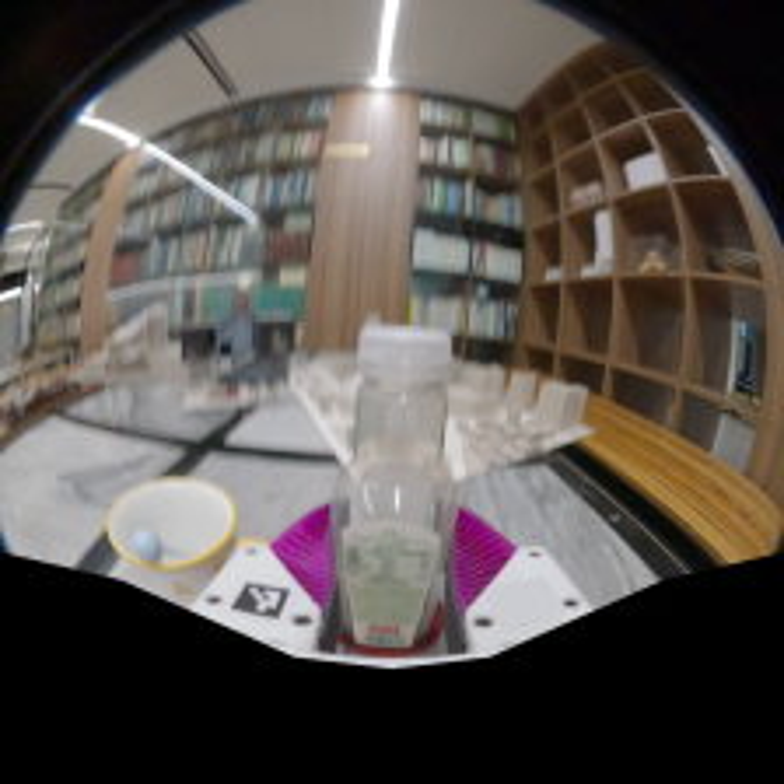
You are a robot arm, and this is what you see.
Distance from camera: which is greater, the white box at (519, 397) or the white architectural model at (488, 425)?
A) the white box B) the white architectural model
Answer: A
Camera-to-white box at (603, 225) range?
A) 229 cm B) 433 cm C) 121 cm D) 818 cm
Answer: C
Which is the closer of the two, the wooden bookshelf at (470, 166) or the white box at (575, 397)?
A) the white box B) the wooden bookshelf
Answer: A
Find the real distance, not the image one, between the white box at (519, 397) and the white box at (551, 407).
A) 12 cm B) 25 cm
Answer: A
